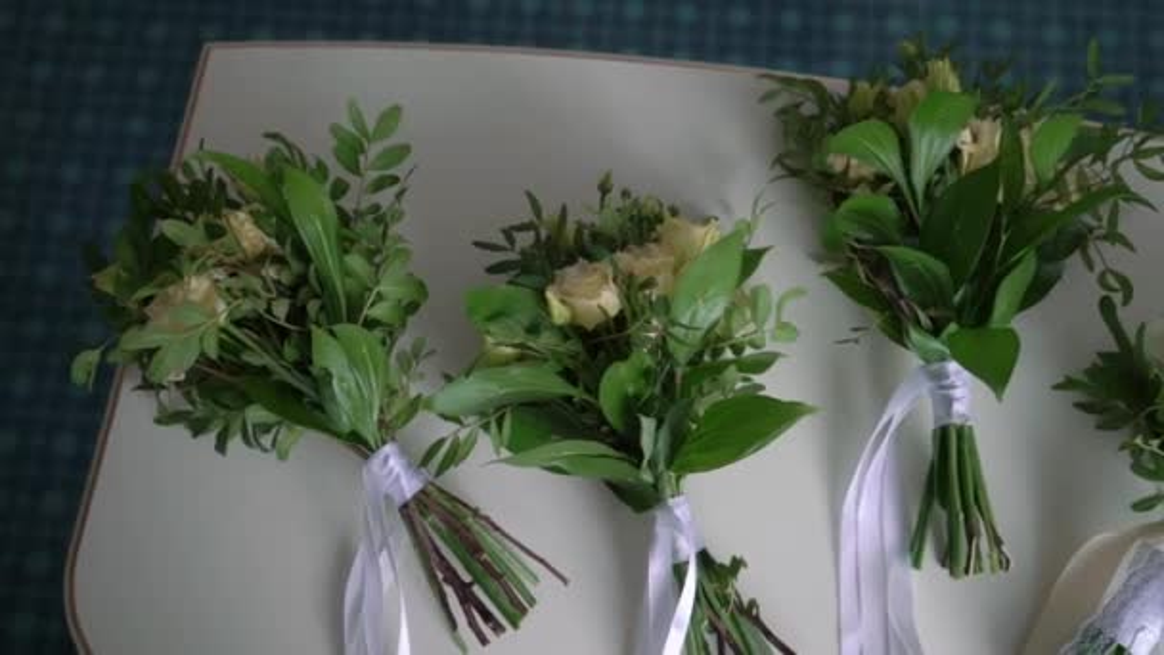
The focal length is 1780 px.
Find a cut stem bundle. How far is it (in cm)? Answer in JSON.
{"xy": [960, 506], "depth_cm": 120.6}
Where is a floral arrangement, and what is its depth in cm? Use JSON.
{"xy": [963, 228], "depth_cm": 116.7}
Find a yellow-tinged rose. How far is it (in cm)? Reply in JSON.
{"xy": [184, 295], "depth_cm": 113.0}
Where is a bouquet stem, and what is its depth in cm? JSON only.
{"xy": [471, 564], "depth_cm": 120.2}
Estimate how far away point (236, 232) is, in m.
1.157
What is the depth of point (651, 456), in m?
1.158
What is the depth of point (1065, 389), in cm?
124.0
